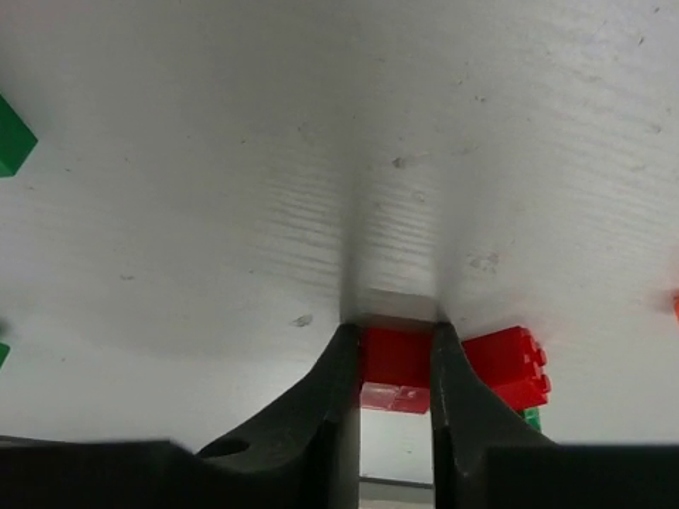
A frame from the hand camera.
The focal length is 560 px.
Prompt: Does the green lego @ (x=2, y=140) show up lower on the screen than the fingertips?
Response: no

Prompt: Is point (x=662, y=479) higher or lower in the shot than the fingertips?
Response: lower

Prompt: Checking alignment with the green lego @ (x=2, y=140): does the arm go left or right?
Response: left

